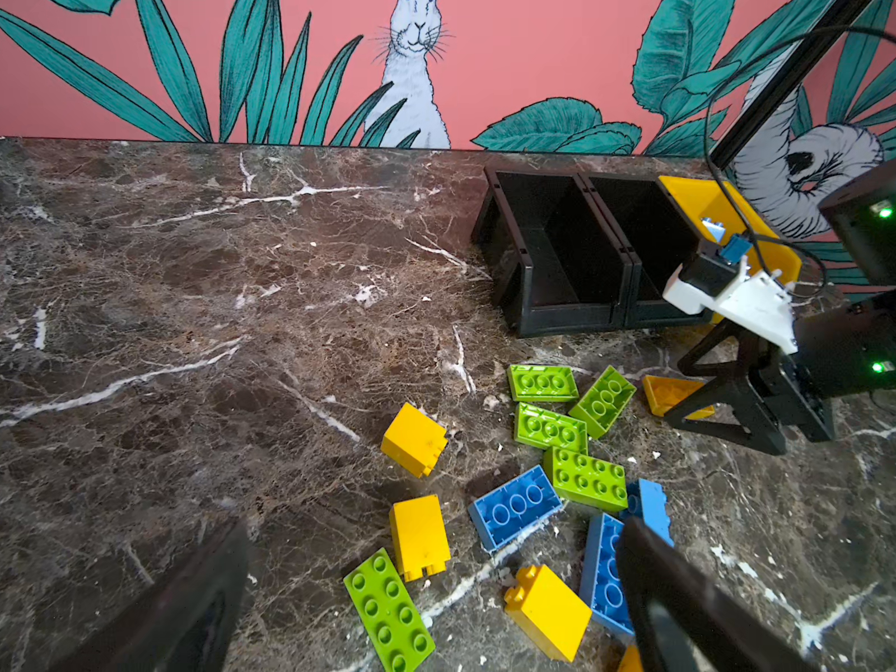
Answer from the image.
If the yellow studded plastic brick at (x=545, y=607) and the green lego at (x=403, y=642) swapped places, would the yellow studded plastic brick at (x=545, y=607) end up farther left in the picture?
yes

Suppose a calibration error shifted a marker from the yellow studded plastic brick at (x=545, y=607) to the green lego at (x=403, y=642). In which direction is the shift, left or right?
left

